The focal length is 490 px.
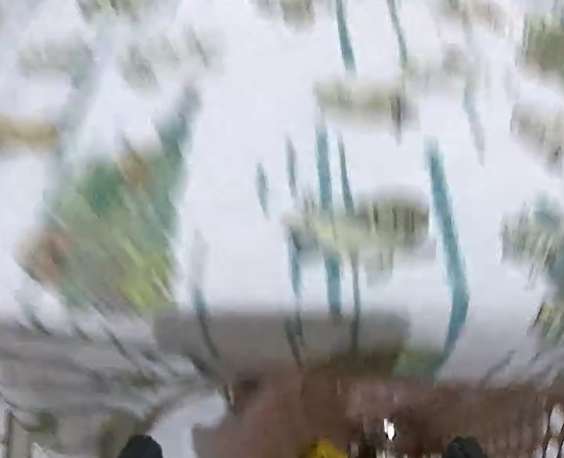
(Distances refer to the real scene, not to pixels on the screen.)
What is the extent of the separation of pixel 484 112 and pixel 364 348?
124 mm

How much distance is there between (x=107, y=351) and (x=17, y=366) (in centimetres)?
5.8

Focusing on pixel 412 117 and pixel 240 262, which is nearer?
pixel 240 262

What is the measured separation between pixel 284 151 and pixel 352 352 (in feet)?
0.27

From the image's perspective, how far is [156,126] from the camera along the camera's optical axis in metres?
0.20

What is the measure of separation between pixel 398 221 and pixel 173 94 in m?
0.12

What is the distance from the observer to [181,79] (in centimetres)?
22.0

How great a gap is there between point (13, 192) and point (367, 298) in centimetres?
15.3

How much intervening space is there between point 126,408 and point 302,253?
23.4cm

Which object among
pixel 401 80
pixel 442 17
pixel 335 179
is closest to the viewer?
pixel 335 179

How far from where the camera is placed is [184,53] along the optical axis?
0.756 feet

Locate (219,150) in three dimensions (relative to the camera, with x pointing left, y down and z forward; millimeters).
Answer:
(25, -32, 194)

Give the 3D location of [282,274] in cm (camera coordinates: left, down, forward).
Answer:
(0.0, 1.6, 16.4)

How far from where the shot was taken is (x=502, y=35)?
0.806 feet

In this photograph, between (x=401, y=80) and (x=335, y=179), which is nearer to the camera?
(x=335, y=179)

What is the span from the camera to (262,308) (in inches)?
6.31

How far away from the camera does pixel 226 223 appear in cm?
17.5

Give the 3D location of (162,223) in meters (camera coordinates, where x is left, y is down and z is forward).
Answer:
(0.044, -0.003, 0.176)

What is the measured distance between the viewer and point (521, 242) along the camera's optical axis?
0.17 m

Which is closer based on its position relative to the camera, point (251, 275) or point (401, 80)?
point (251, 275)

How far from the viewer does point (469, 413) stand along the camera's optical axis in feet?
1.19

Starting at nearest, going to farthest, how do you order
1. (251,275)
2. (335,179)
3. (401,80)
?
(251,275) < (335,179) < (401,80)

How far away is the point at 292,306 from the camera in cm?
16.0
